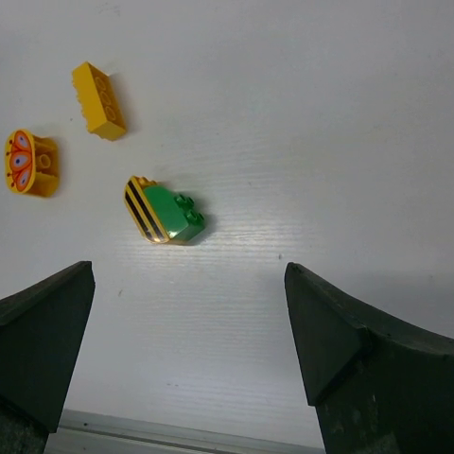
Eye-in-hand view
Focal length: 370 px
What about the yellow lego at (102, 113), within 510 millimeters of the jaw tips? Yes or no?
yes

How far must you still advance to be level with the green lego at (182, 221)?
approx. 100 millimeters

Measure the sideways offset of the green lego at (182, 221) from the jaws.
left by 10 millimeters

